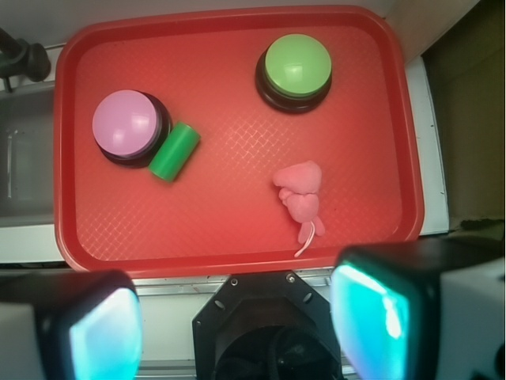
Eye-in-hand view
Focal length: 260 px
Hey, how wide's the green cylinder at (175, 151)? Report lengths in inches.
About 1.1in.
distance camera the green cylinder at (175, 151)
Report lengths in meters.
About 0.269m.
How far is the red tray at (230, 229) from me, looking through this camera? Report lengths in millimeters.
About 290mm.
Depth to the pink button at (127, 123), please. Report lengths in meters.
About 0.262m.
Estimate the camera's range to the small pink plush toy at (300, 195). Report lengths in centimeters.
About 26.6cm.
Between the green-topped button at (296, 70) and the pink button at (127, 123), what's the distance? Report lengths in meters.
About 0.185m.
